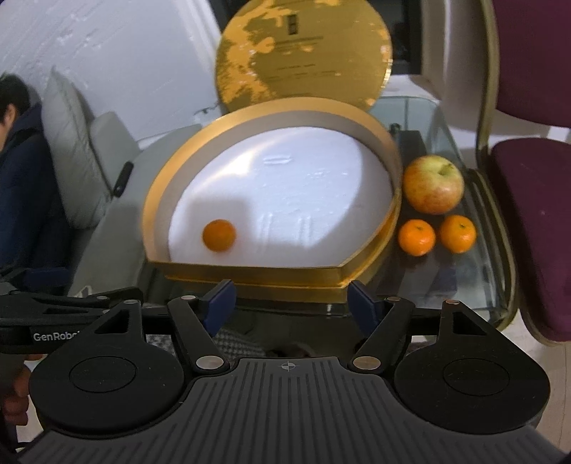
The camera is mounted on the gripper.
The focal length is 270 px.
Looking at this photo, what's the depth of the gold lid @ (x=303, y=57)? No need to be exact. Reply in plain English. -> Approximately 17 inches.
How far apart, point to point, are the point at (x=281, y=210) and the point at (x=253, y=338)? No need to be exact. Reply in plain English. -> 19 inches
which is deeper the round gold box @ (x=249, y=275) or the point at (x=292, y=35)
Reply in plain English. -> The point at (x=292, y=35), it's more distant.
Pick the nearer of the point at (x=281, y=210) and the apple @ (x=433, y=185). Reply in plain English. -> Should be the apple @ (x=433, y=185).
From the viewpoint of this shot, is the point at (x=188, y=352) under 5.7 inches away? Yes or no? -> Yes.
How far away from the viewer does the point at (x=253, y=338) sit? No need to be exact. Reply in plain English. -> It's 28 inches away.
